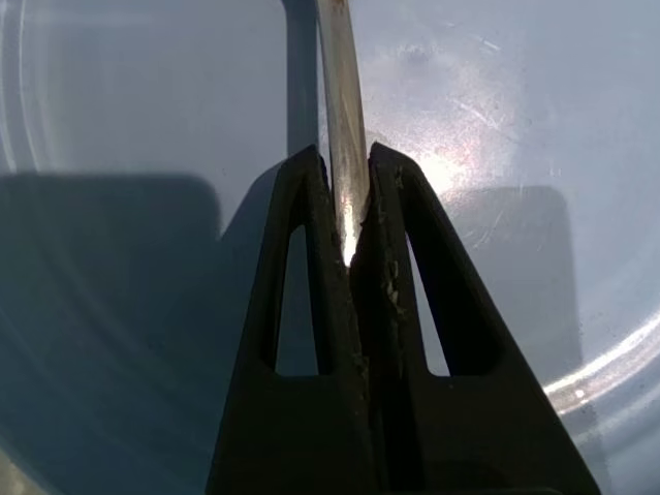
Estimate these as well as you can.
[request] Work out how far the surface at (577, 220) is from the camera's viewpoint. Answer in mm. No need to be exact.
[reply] 143 millimeters
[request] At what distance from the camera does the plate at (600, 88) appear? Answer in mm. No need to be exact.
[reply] 141 millimeters
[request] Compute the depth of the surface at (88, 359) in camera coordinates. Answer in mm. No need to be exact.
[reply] 123 millimeters
